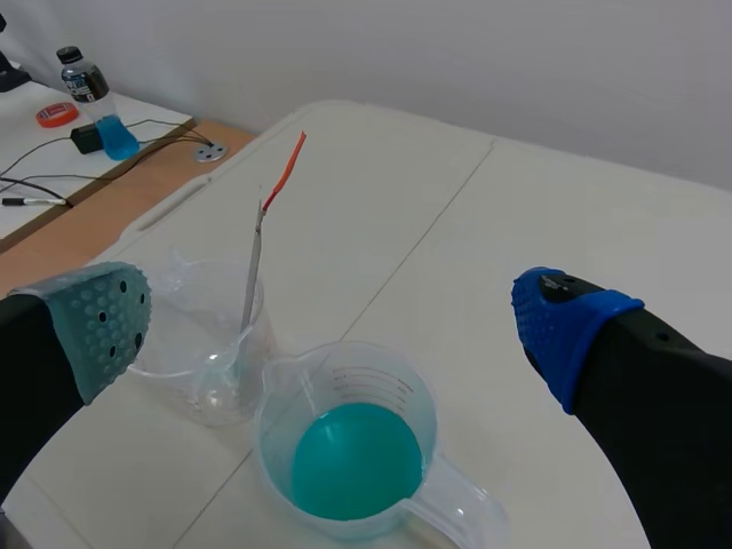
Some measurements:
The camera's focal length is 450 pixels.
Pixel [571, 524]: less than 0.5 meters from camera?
yes

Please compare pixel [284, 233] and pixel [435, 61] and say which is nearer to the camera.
That would be pixel [284, 233].

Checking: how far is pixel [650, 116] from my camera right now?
About 0.56 meters.

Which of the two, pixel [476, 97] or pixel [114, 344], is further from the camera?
Pixel [476, 97], I'd say.

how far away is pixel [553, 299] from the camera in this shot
About 0.10 meters from the camera.

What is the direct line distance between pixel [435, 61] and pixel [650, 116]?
Close to 0.30 meters.

